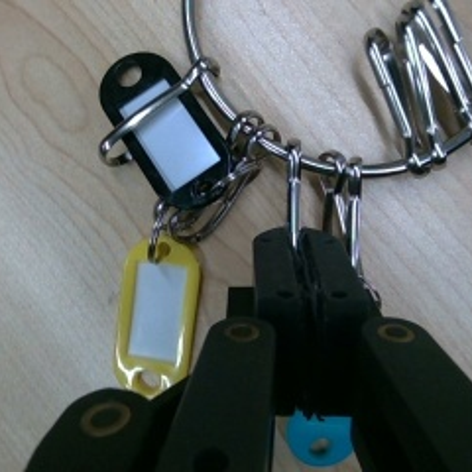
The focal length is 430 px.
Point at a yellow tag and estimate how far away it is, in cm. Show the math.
Location: (160, 286)
Endpoints: (118, 311), (194, 321)
Apparent span = sqrt((194 - 118)^2 + (321 - 311)^2) = 77 px
Physical span: about 2.2 cm
Depth = focal length * physical span / apparent span = 430 * 2.2 / 77 = 12.3 cm
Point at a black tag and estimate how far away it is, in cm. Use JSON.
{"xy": [177, 148], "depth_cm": 10.8}
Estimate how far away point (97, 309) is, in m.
0.122
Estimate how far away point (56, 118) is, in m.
0.118
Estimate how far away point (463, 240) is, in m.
0.117
